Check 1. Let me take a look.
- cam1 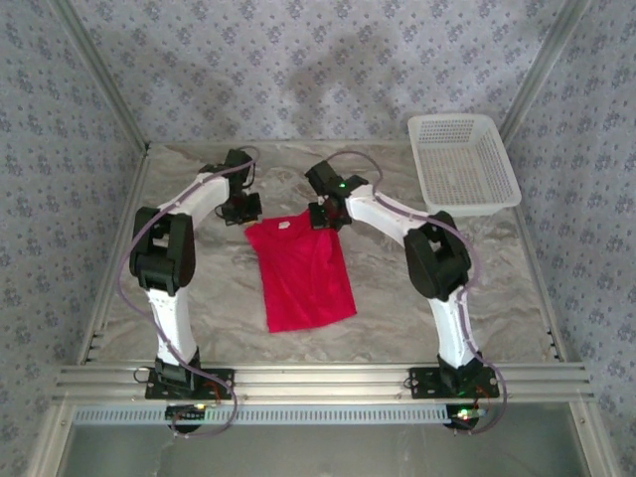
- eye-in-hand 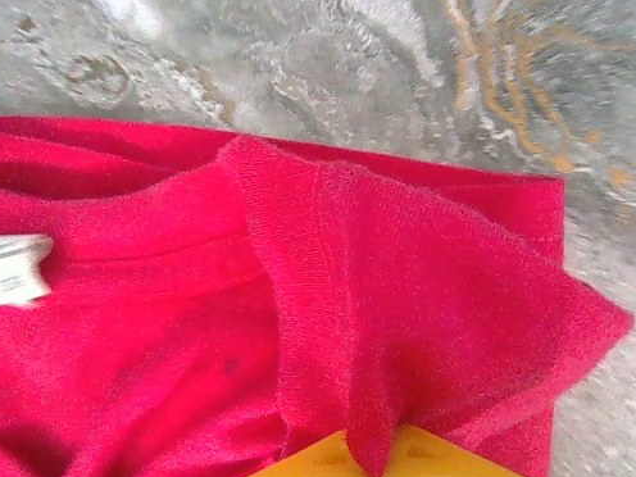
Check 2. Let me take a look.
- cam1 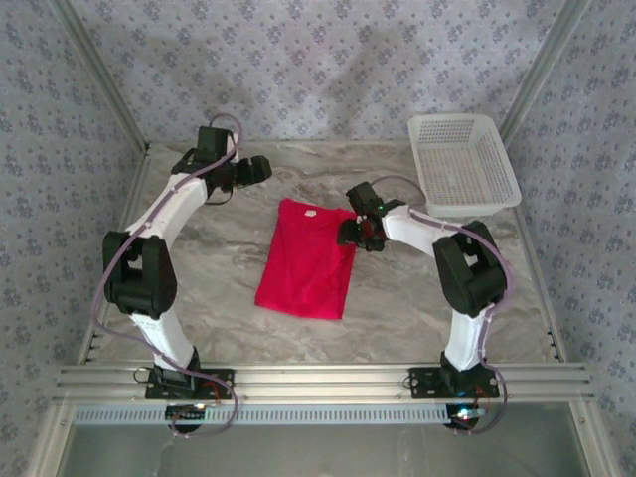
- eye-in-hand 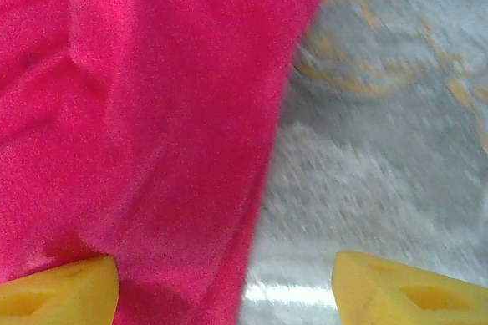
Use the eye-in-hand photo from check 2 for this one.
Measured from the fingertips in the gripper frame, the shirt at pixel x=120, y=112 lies 1.2 inches left, 1.6 inches up and 0.8 inches forward.
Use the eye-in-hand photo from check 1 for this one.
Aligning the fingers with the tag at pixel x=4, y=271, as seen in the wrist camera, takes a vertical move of 0.7 inches up.
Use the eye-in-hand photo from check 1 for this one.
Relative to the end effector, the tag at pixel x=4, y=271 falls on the left.
